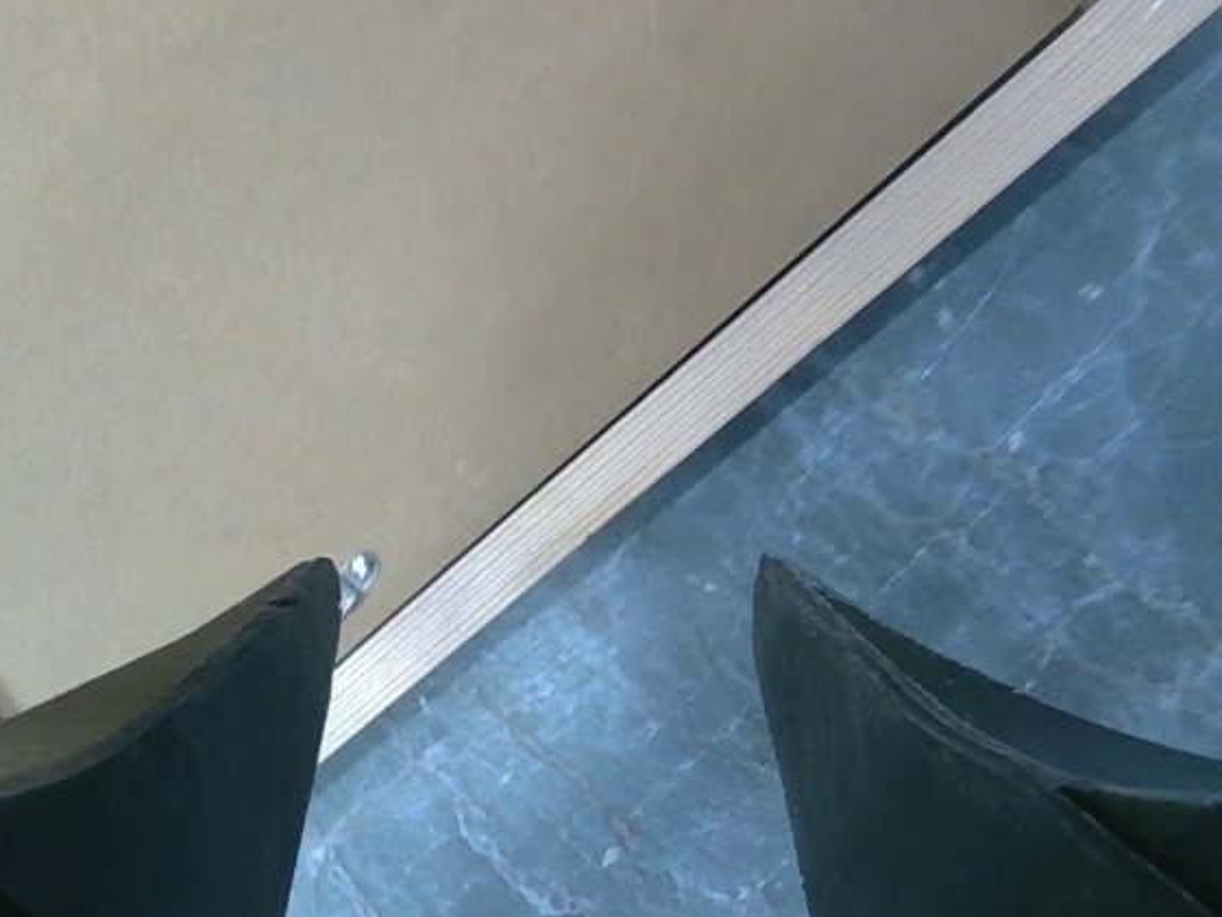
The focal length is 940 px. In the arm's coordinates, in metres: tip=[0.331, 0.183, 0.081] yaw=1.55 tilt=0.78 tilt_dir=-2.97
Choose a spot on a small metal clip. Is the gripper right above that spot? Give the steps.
Small metal clip: at (367, 573)
Going straight down, the gripper lands at: (594, 520)
Offset right in the picture ≈ -0.057 m
Offset up in the picture ≈ -0.016 m
Picture right, in the arm's axes = (cos(yaw), sin(yaw)) = (cos(1.55), sin(1.55)) = (0.021, 1.000)
Picture up, in the arm's axes = (-sin(yaw), cos(yaw)) = (-1.000, 0.021)
Move = offset right × picture right + offset up × picture up = -0.057 × (0.021, 1.000) + (-0.016) × (-1.000, 0.021) = (0.015, -0.057) m
New position = tip + move = (0.331, 0.183) + (0.015, -0.057) = (0.346, 0.126) m
Length of the move = √(0.015² + (-0.057)²) = 0.059 m
Lined up (within 0.02 m)? 0.059 ≥ 0.02, so no
